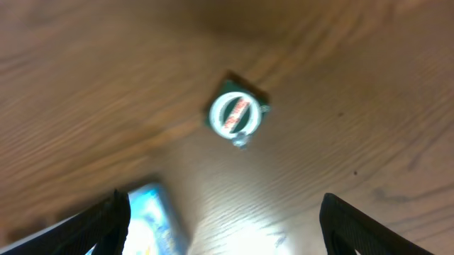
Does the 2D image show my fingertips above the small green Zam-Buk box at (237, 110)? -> no
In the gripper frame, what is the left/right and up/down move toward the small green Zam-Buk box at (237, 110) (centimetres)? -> 1.4 cm to the right, 2.6 cm down
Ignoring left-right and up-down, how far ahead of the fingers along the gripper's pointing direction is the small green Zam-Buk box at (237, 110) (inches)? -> about 7.4 in
